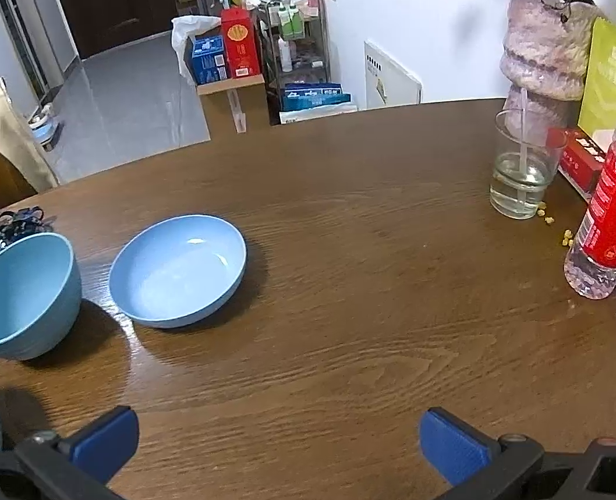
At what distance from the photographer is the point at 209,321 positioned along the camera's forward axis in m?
0.399

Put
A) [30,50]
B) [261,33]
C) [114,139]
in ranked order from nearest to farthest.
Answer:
[261,33] → [114,139] → [30,50]

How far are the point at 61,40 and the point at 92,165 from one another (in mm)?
2563

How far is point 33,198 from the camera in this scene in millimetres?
612

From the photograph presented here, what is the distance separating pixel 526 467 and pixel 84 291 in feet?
1.567

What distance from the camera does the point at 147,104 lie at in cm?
268.9

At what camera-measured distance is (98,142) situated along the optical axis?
7.815 feet

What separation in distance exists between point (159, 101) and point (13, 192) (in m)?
2.215

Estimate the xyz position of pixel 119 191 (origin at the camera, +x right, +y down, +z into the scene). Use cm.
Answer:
(-26.8, -9.0, 58.1)

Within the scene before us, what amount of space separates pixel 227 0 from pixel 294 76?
80.8 centimetres

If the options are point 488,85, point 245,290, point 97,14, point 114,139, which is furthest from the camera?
point 97,14

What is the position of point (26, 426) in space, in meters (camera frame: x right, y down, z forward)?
(-0.271, 0.161, 0.326)

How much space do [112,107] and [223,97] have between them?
139.9cm

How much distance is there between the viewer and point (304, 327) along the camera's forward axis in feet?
1.268

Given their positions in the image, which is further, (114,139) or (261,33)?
(114,139)

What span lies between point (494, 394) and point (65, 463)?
33.3 cm

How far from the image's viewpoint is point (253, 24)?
173.8 cm

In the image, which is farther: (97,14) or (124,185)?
(97,14)

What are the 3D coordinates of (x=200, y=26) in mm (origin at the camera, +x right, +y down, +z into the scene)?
(-517, -1154, 1948)

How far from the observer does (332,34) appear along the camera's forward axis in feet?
5.878

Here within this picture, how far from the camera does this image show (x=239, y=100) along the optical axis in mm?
1896

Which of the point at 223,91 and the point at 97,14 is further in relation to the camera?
the point at 97,14

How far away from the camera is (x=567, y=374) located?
32.5 centimetres
